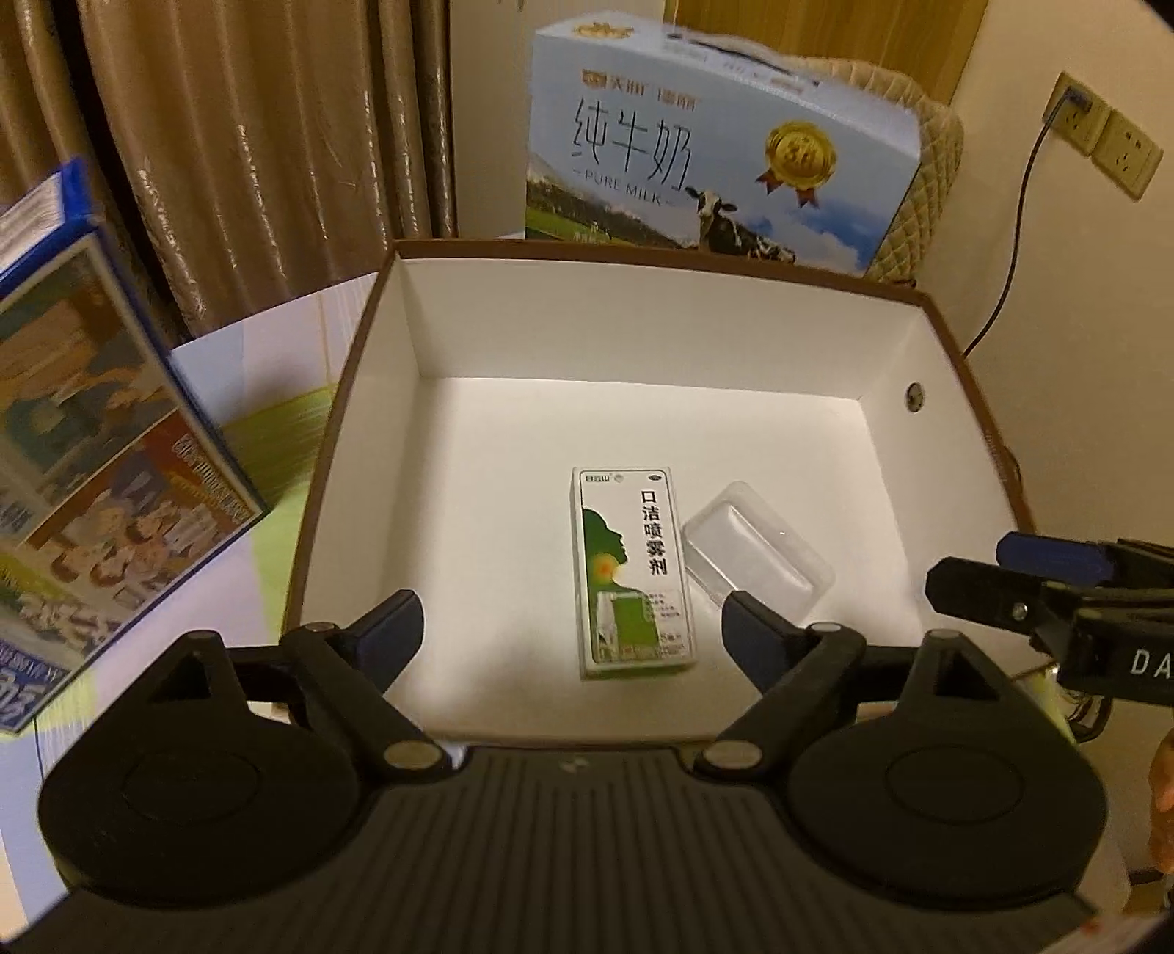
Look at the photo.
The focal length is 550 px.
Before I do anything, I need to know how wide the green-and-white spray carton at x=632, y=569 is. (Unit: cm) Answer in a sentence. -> To fit around the green-and-white spray carton at x=632, y=569, the fingers should spread 5.6 centimeters.
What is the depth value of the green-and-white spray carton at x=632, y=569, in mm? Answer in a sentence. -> The green-and-white spray carton at x=632, y=569 sits 278 millimeters from the camera.
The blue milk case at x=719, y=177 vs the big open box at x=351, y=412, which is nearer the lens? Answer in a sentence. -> Out of the blue milk case at x=719, y=177 and the big open box at x=351, y=412, closest to the camera is the big open box.
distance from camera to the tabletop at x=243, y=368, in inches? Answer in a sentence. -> From the viewpoint of this photo, the tabletop at x=243, y=368 is 14.5 inches away.
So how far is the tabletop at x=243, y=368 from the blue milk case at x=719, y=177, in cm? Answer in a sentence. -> The Euclidean distance from the tabletop at x=243, y=368 to the blue milk case at x=719, y=177 measures 38.0 centimeters.
